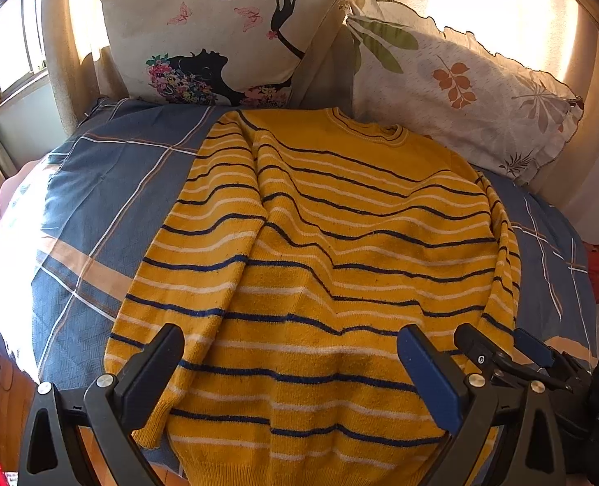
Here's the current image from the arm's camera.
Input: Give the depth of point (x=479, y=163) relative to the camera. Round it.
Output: Approximately 40 centimeters.
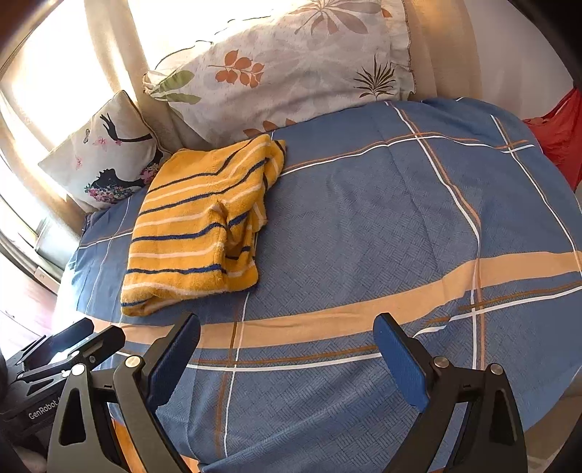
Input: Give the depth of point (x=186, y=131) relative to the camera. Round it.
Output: Approximately 45 centimeters.
